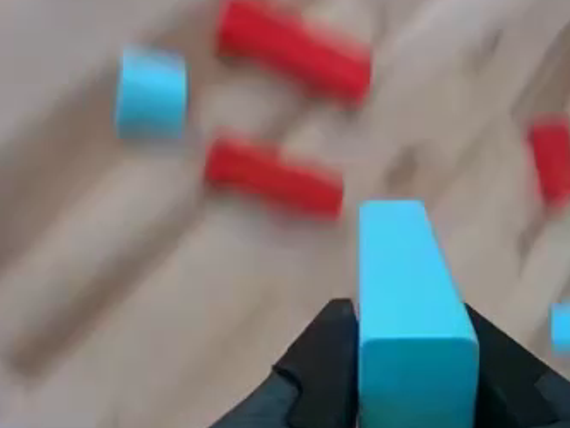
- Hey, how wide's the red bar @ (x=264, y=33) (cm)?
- approximately 3.0 cm
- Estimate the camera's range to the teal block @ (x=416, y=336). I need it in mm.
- approximately 75 mm
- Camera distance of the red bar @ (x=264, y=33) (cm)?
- approximately 29.5 cm
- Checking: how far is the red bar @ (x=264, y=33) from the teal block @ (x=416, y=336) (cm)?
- approximately 25.6 cm
